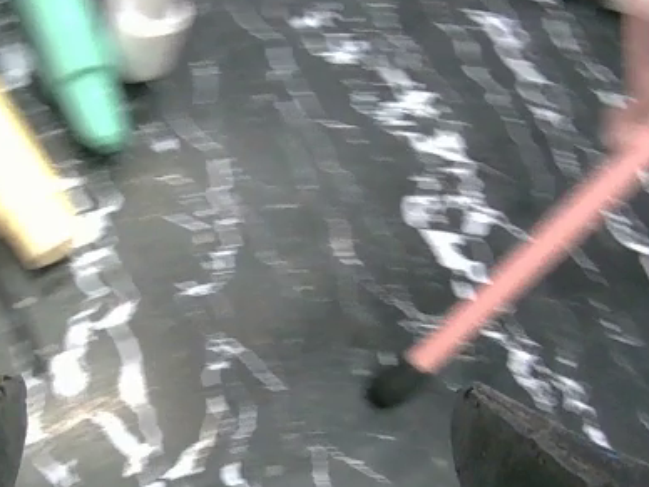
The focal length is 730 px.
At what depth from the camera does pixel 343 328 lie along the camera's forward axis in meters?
0.37

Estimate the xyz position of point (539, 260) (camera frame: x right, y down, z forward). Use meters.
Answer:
(0.092, 0.008, 0.326)

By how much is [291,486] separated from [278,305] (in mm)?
89

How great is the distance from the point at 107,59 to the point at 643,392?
349 mm

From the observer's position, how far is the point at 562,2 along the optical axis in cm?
55.4

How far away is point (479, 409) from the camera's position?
0.13 metres

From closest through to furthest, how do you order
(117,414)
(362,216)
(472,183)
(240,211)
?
(117,414) < (240,211) < (362,216) < (472,183)

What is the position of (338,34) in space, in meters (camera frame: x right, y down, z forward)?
(0.007, -0.126, 0.455)

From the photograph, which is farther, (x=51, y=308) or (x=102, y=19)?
(x=102, y=19)

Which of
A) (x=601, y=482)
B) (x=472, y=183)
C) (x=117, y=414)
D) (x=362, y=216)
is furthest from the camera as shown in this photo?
(x=472, y=183)

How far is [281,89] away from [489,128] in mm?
138

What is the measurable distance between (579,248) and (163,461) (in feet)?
0.94

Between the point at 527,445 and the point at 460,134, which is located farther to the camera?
the point at 460,134

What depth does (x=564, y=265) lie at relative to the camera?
1.479 ft

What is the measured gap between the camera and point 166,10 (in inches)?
13.31

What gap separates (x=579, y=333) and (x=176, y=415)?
244mm

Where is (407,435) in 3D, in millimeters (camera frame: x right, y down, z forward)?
(41, 96, 361)

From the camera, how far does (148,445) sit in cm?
30.7

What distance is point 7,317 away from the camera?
0.30 meters

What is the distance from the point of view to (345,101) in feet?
1.43

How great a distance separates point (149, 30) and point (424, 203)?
180mm

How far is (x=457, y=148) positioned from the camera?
0.46 meters

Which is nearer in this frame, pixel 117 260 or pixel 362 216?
pixel 117 260
